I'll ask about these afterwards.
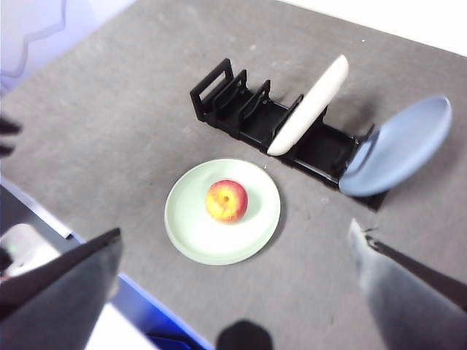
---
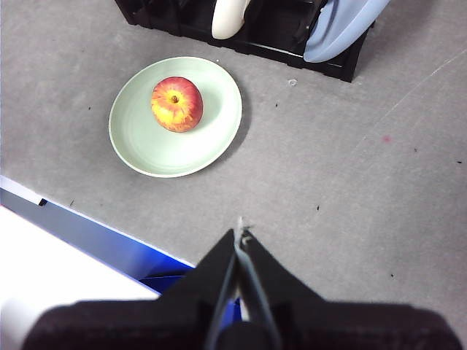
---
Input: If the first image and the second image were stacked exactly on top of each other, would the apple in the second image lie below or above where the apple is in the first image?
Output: above
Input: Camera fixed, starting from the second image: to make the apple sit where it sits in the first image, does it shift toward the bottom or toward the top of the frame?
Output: toward the bottom
